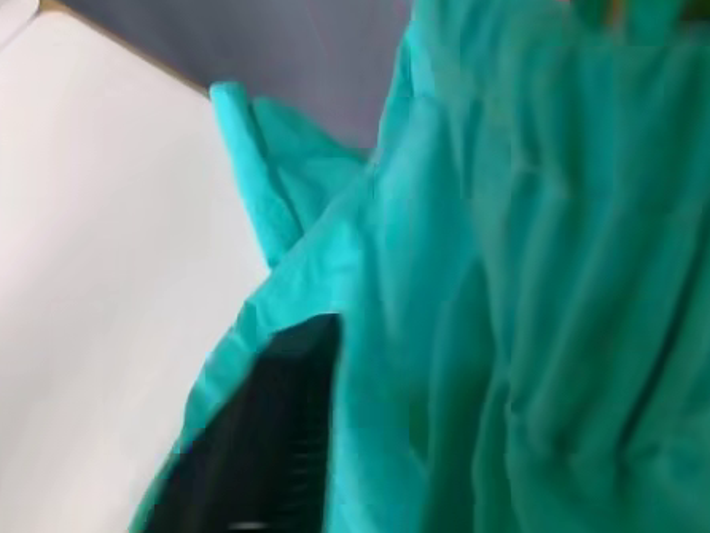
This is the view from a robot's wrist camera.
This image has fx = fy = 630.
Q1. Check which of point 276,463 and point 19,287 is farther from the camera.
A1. Depth comparison of point 276,463 and point 19,287: the farther is point 19,287.

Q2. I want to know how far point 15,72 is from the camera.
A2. Point 15,72 is at a depth of 314 millimetres.

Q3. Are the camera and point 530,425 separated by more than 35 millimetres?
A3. Yes.

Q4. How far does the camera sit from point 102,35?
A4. Point 102,35 has a depth from the camera of 318 millimetres.

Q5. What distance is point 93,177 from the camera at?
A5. In this image, the depth of point 93,177 is roughly 277 millimetres.

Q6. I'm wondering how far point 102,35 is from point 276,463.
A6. The distance separating point 276,463 and point 102,35 is roughly 305 millimetres.

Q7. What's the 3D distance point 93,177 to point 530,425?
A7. As the crow flies, point 93,177 to point 530,425 is 253 millimetres.

